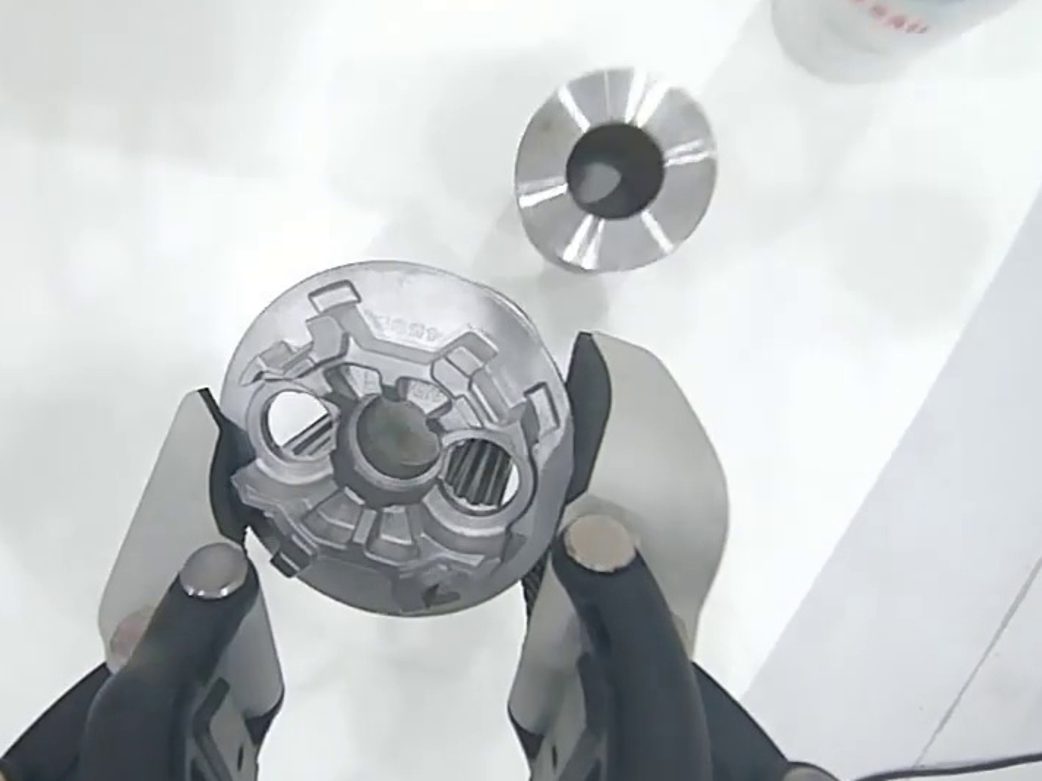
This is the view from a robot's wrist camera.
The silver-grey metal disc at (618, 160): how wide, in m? Approx. 0.040 meters
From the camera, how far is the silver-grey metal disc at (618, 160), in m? Approx. 0.140 meters
